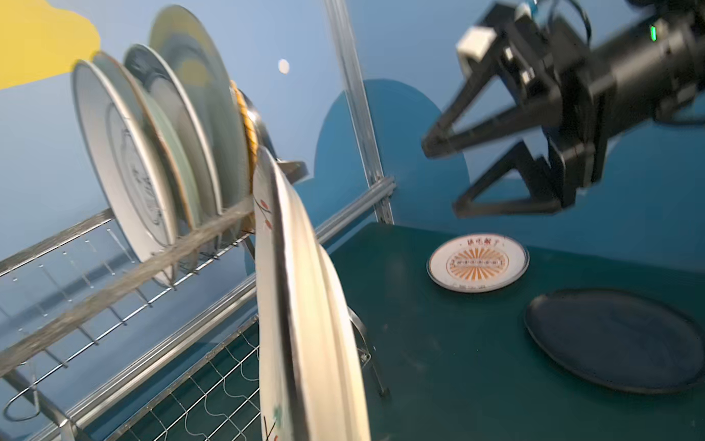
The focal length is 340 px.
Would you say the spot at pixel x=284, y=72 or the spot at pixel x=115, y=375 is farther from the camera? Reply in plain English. The spot at pixel x=284, y=72, it's more distant.
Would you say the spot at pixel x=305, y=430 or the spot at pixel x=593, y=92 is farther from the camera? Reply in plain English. The spot at pixel x=593, y=92, it's more distant.
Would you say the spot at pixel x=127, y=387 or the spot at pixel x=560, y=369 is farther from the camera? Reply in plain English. The spot at pixel x=127, y=387, it's more distant.
